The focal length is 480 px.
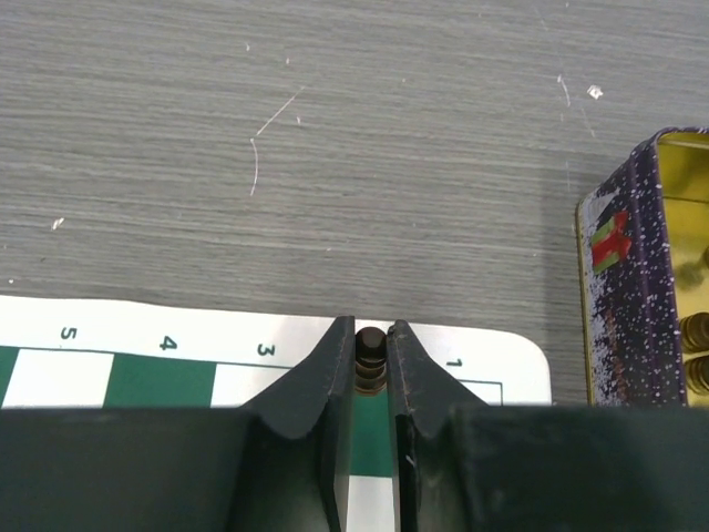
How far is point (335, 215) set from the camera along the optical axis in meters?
0.211

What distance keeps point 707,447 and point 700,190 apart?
0.740ft

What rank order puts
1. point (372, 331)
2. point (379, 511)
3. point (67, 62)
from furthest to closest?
point (67, 62) > point (379, 511) > point (372, 331)

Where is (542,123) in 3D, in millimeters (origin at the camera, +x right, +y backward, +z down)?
(94, -236, -71)

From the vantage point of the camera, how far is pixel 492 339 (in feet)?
0.638

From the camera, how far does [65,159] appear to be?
8.43 inches

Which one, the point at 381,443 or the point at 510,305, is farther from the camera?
the point at 510,305

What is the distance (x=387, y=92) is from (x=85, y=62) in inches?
5.66

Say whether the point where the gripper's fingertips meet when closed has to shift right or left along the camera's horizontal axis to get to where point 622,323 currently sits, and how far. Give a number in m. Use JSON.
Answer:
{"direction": "right", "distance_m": 0.095}

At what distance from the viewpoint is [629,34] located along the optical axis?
26.0cm

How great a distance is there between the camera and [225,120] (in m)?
0.226

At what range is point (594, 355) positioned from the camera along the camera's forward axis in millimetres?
189

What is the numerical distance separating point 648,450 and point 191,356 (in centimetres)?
17.7

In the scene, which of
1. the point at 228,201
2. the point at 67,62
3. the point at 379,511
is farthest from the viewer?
the point at 67,62

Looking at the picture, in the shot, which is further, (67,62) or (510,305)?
(67,62)

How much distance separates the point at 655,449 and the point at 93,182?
228 millimetres

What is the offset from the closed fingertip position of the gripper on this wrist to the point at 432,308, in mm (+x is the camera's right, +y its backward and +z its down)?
(28, -50, -2)

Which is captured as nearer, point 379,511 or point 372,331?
point 372,331

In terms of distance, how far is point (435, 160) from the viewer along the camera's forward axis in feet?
0.737

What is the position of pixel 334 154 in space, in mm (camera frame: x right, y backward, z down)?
(-9, -222, -51)

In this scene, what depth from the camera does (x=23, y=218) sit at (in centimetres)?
20.3

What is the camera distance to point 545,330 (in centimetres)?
19.8

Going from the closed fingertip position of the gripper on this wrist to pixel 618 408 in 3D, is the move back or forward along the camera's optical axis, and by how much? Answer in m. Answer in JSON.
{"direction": "back", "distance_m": 0.116}

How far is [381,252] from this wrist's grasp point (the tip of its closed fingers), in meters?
0.063

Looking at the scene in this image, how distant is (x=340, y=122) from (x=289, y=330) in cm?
10.3

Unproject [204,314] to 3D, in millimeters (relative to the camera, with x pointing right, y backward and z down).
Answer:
(-59, -193, 19)

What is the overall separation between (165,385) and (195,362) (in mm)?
13
